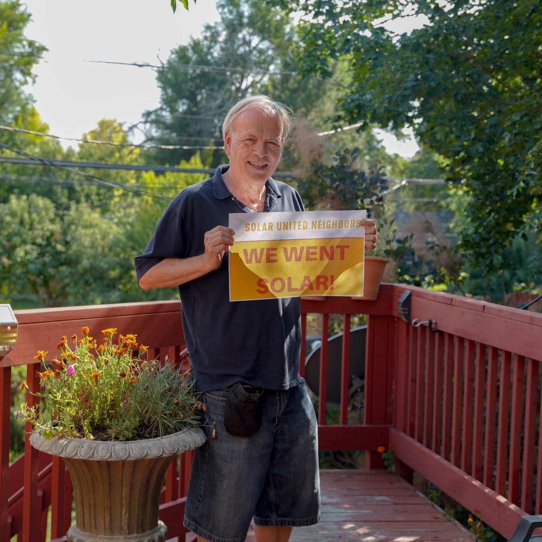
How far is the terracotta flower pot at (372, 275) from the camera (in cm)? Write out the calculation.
Edges: (377, 256), (364, 300)
Real size ≈ 24.1 cm
Size in pixels = √((377 - 364)² + (300 - 256)²) = 46 px
Focal length ≈ 710 px
Distance from the camera = focal length × real size / size in pixels = 710 × 24.1 / 46 = 372.0 cm
